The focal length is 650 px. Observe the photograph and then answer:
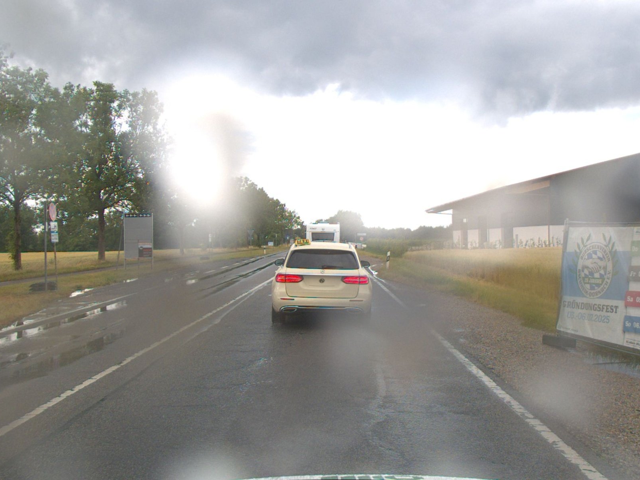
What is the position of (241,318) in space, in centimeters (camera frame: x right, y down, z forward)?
(-153, 146, 1263)

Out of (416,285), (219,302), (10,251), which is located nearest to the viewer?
(219,302)

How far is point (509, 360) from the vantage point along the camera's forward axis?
28.6ft

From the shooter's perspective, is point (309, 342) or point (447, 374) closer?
point (447, 374)

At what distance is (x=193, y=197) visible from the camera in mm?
75667

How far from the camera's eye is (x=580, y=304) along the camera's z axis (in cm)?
1026

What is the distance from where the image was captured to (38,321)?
1350 centimetres

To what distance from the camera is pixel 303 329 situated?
11.0 metres

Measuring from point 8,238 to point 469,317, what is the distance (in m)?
30.9

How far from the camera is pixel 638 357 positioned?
9.53m

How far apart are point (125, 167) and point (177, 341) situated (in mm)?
40480

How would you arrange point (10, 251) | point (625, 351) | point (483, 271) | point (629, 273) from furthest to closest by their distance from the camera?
point (10, 251), point (483, 271), point (625, 351), point (629, 273)

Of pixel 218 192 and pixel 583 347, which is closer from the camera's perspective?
pixel 583 347

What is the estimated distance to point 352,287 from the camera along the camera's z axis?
35.8 feet

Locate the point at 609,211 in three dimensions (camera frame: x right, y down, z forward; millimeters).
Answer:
(31400, -2977, 69180)

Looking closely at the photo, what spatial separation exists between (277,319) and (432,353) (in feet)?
10.4

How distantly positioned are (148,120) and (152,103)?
2.49m

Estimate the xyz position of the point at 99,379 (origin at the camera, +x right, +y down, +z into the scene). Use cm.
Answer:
(-244, 147, 723)

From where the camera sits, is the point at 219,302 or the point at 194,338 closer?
the point at 194,338

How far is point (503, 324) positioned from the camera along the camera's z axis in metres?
13.1

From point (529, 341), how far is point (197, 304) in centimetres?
824

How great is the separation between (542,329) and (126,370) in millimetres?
8737

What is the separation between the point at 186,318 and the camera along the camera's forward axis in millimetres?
12590
